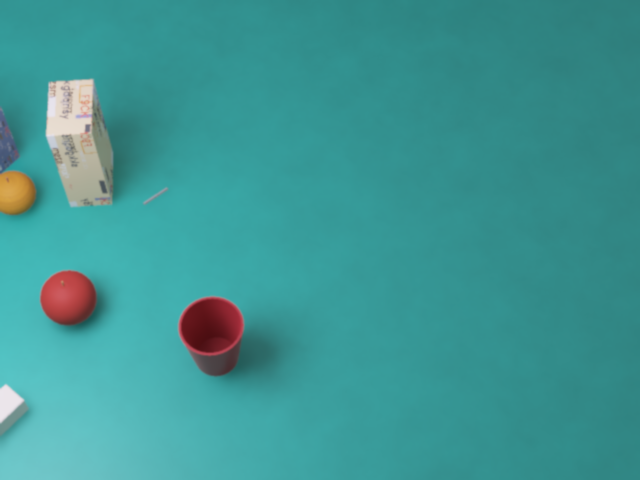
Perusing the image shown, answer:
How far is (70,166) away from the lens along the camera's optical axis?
1.58 m

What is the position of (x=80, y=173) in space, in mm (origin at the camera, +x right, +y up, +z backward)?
(-321, 89, -1598)

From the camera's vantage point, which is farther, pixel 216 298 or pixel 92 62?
pixel 92 62

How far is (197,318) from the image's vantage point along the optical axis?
1.51 meters

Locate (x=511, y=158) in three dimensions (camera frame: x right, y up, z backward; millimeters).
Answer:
(274, 117, -1706)

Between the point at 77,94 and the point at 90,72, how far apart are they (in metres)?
0.24

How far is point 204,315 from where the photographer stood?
1.52 metres

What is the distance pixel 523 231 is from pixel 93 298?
0.59 metres

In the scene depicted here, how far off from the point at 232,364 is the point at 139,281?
188 mm

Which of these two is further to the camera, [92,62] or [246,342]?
[92,62]

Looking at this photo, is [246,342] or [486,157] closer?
[246,342]

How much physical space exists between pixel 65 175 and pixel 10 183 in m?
0.08

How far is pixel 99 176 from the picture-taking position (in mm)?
1607

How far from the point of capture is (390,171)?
1696 mm

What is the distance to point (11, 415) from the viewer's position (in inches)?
58.45

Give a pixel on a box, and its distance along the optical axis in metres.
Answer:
(80, 142), 1.538 metres

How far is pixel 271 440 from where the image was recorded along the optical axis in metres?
1.49

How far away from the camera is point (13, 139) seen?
167.3 centimetres
